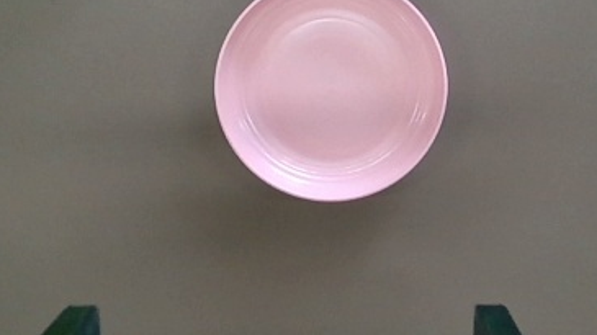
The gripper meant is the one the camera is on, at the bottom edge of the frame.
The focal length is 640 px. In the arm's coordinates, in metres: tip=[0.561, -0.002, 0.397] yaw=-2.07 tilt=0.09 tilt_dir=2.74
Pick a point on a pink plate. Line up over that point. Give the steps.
Pink plate: at (332, 89)
Going straight down, the gripper lands at: (313, 70)
Offset right in the picture ≈ 0.017 m
Offset up in the picture ≈ -0.017 m
Picture right, in the arm's axes = (cos(yaw), sin(yaw)) = (cos(-2.07), sin(-2.07)) = (-0.479, -0.878)
Picture up, in the arm's axes = (-sin(yaw), cos(yaw)) = (0.878, -0.479)
Move = offset right × picture right + offset up × picture up = 0.017 × (-0.479, -0.878) + (-0.017) × (0.878, -0.479) = (-0.023, -0.007) m
Target = tip + move = (0.561, -0.002) + (-0.023, -0.007) = (0.538, -0.009) m
Length of the move = √((-0.023)² + (-0.007)²) = 0.024 m
Lined up already (within 0.02 m)? 0.024 ≥ 0.02, so no
